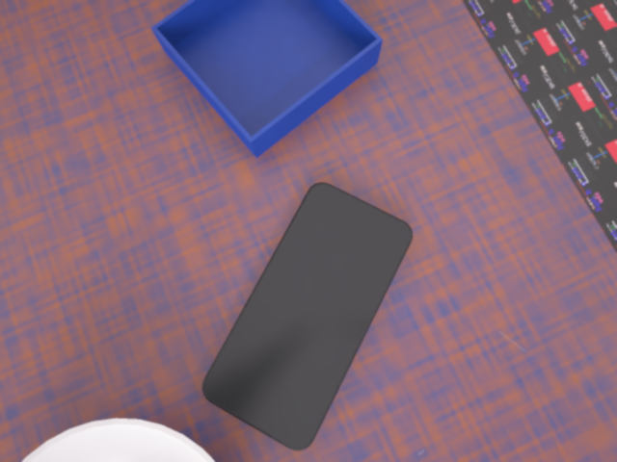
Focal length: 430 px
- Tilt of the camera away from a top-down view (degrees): 12
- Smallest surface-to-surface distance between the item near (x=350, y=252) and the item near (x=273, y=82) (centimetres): 4.2
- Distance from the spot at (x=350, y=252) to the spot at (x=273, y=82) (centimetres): 13.6
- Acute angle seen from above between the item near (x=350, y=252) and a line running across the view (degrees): 62
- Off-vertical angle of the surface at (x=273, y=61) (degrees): 90
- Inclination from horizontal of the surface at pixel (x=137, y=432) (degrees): 58
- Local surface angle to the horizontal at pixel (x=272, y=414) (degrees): 0
